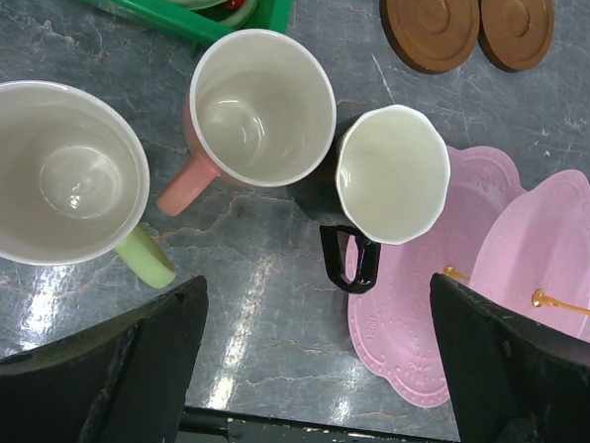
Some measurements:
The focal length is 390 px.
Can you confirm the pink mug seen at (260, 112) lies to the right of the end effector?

nope

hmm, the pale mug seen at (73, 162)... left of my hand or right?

left

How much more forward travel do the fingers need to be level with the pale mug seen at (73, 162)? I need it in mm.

120 millimetres

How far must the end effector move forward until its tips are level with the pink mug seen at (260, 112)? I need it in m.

0.18 metres

